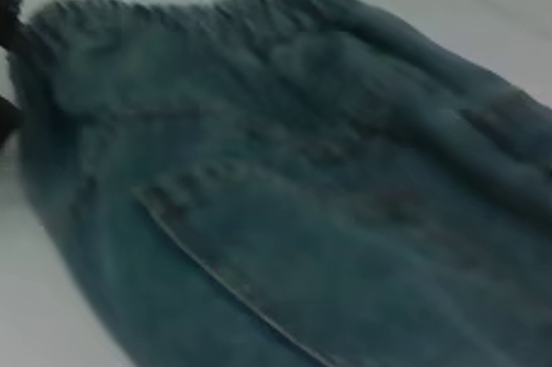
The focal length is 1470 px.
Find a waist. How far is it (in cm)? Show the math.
Location: (241, 15)
Opposite edges: (29, 30), (425, 74)
Apparent span = √((425 - 29)² + (74 - 30)²) = 398 px
True span ≈ 15.7 cm
Distance = focal length · true span / apparent span = 1470 · 15.7 / 398 = 58.0 cm
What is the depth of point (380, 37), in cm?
59.9
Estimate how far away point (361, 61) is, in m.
0.588
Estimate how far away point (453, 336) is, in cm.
44.6
